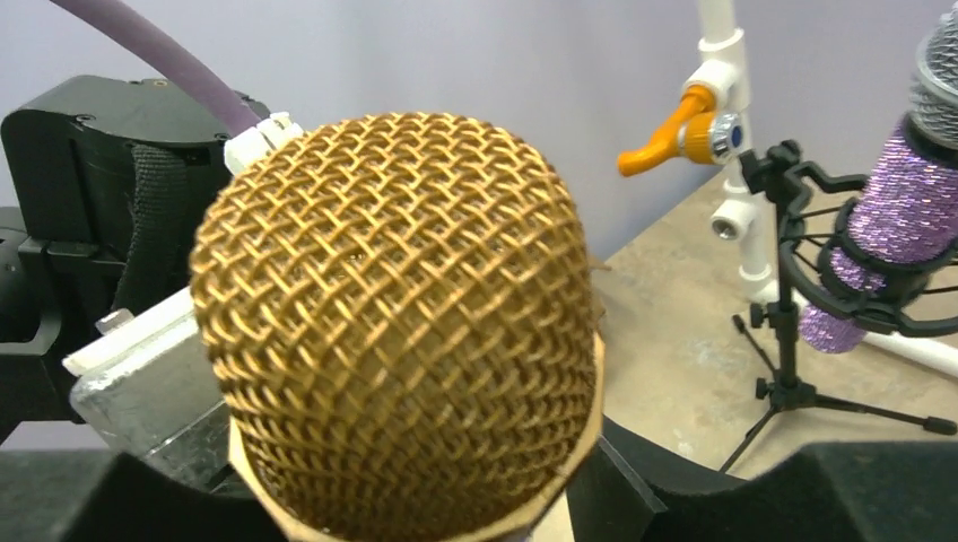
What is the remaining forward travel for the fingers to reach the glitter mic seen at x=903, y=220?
8.9 cm
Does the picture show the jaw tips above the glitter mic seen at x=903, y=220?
no
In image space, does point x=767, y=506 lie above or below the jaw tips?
below
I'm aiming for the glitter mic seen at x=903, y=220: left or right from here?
right
